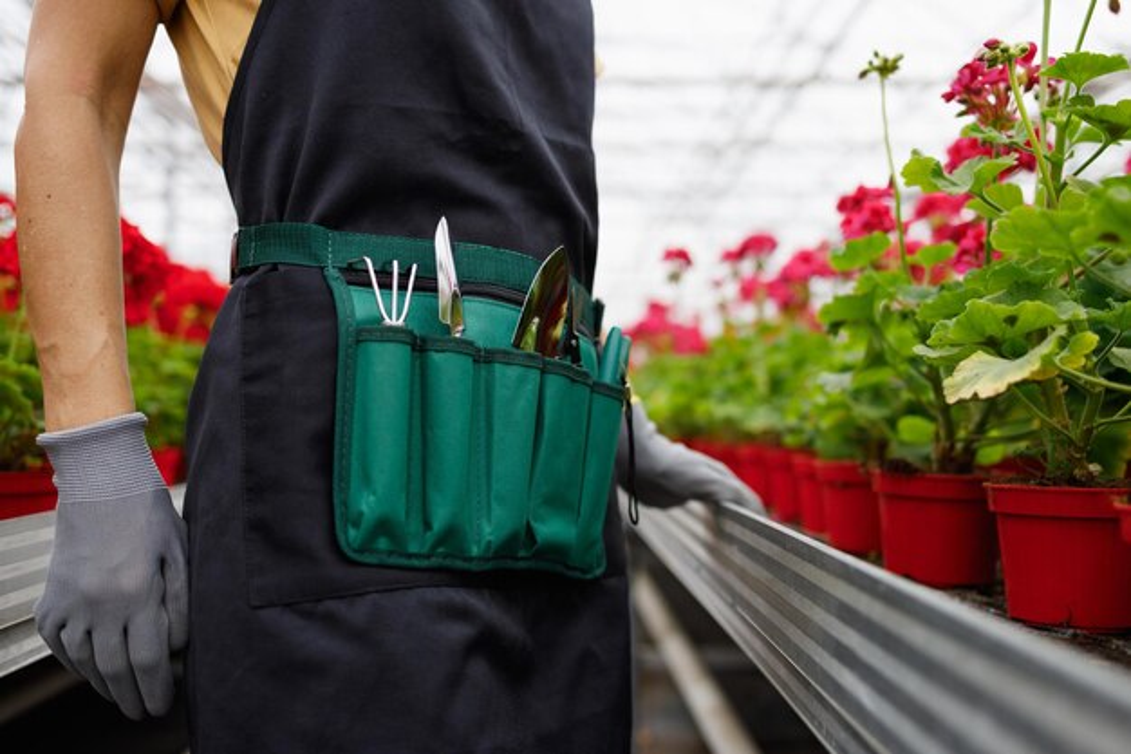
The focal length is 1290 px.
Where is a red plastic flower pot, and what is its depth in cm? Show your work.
Pixel: (936, 528)
Edges: (873, 474), (994, 575)
Apparent size = √((994 − 873)² + (575 − 474)²) = 158 px
Actual size ≈ 14.9 cm
Depth = focal length × actual size ÷ apparent size = 1290 × 14.9 ÷ 158 = 121.7 cm
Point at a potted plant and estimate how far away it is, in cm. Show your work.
Pixel: (895, 339)
Edges: (877, 53), (945, 584)
Apparent size = √((945 − 877)² + (584 − 53)²) = 535 px
Actual size ≈ 54.7 cm
Depth = focal length × actual size ÷ apparent size = 1290 × 54.7 ÷ 535 = 131.9 cm
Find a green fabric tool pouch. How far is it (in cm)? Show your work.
Pixel: (467, 445)
Edges: (326, 275), (604, 550)
Apparent size = √((604 − 326)² + (550 − 275)²) = 391 px
Actual size ≈ 30.0 cm
Depth = focal length × actual size ÷ apparent size = 1290 × 30.0 ÷ 391 = 99.0 cm
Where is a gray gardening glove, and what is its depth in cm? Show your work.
Pixel: (116, 565)
Edges: (102, 424), (130, 716)
Apparent size = √((130 − 102)² + (716 − 424)²) = 293 px
Actual size ≈ 21.8 cm
Depth = focal length × actual size ÷ apparent size = 1290 × 21.8 ÷ 293 = 96.0 cm
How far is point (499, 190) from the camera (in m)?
1.066
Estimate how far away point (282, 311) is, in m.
0.985
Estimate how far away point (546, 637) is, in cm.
106.4
